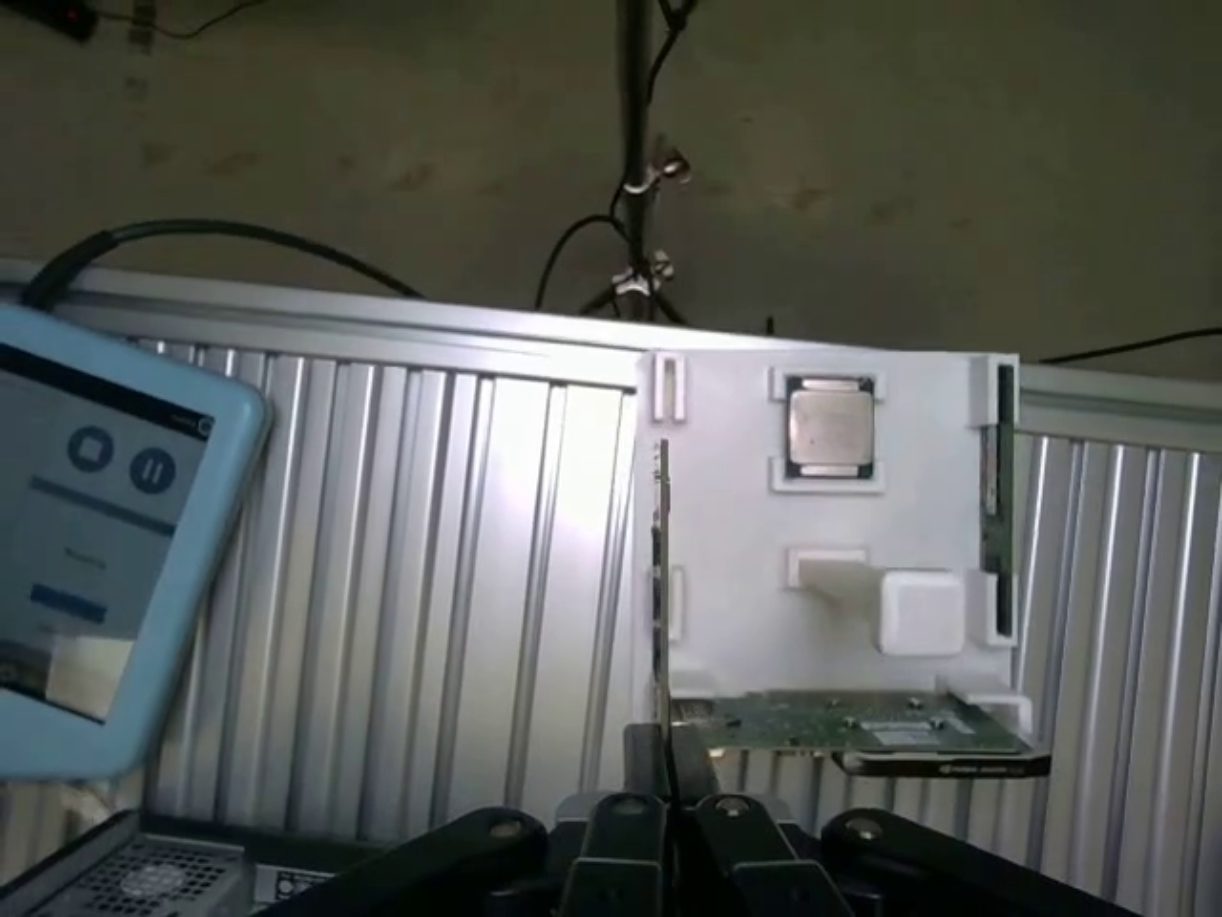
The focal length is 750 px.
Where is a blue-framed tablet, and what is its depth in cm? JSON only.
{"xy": [128, 447], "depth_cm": 38.2}
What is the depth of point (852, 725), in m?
0.338
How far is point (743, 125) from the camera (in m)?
1.290
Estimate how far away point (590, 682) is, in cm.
40.5
